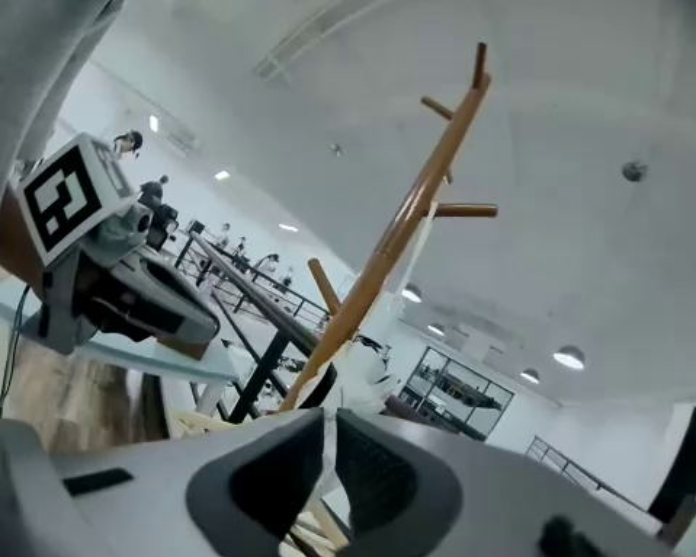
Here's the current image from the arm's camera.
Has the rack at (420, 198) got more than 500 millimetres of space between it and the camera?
no
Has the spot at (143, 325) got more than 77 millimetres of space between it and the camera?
yes
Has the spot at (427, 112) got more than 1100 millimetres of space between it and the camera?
yes
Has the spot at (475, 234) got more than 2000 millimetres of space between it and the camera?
yes
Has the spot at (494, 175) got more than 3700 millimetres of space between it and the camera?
no
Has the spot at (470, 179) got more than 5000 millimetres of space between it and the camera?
no
